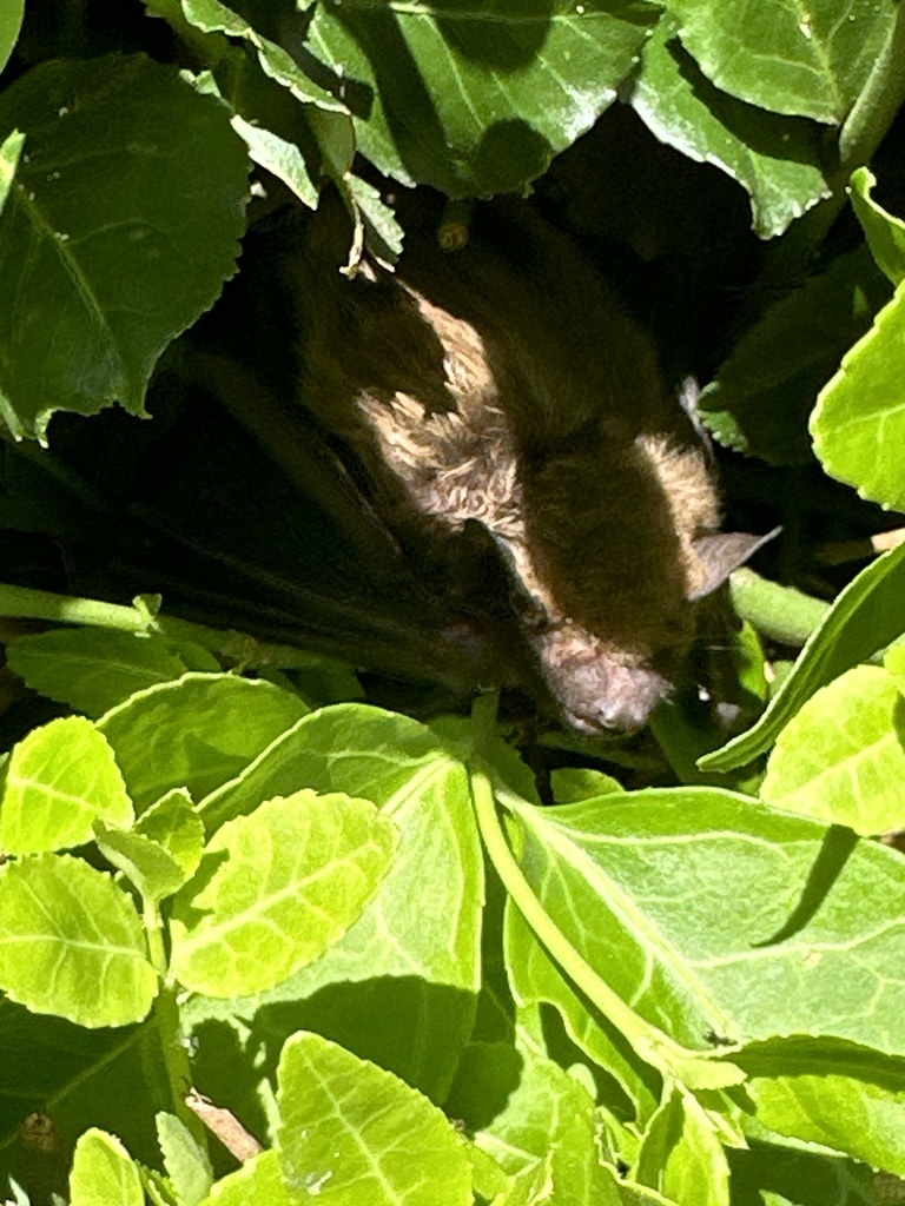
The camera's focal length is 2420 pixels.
depth of the green stem at (563, 948)
Report lengths in cm. About 24 cm
Tell me the distance from the viewpoint to the bat. Report lengths in cm. About 28 cm
Find the depth of the green leaf at (400, 918). Report lengths in cm. About 25 cm
Tell me if the shaded leaf at (277, 892) is farther away than the dark green leaf at (730, 134). Answer yes or no. No
